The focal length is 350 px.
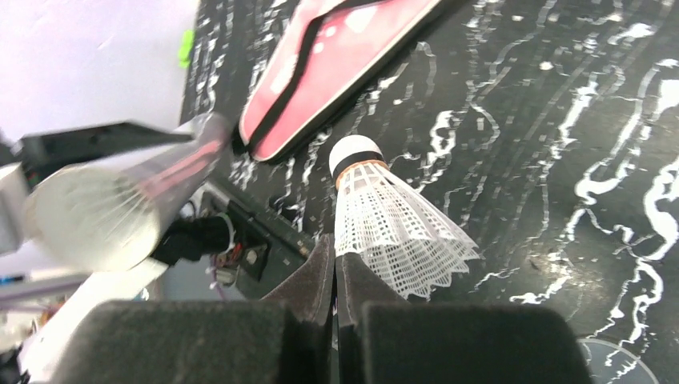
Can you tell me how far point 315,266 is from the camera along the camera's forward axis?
103mm

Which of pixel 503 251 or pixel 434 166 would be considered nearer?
pixel 503 251

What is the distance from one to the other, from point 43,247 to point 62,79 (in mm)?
548

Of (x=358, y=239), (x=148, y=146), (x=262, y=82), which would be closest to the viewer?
(x=358, y=239)

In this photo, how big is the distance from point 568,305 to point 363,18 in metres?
0.331

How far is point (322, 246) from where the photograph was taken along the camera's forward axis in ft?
0.407

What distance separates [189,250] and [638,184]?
0.498 meters

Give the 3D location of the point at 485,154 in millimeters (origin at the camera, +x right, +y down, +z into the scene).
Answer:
(128, -36, 304)

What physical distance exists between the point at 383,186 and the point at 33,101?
691 millimetres

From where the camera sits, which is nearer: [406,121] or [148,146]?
[148,146]

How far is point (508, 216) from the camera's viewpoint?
29.4cm

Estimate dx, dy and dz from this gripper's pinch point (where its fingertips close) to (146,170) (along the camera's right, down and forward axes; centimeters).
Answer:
(-11.7, -3.5, 6.2)

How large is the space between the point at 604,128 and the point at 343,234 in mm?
233

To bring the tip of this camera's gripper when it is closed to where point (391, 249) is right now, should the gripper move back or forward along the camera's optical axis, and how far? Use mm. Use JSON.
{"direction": "back", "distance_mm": 24}

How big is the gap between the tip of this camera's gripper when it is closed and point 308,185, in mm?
307

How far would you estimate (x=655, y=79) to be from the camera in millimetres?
231

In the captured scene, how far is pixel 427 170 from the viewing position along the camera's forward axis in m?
0.342

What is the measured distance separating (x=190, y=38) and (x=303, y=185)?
1.410 ft

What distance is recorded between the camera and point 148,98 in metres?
0.689

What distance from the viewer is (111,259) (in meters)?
0.198

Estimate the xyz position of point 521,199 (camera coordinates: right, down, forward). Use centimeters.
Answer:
(15.1, 0.3, 28.7)

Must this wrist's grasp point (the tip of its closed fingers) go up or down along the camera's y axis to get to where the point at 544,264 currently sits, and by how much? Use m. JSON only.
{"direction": "down", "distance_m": 0.036}

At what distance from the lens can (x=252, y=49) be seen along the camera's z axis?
0.521 m

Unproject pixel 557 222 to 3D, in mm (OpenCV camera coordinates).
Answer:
(171, 21, 270)

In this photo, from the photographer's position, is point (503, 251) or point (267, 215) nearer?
point (503, 251)

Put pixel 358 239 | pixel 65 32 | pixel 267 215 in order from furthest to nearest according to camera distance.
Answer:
pixel 65 32, pixel 267 215, pixel 358 239

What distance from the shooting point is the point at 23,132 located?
573 millimetres
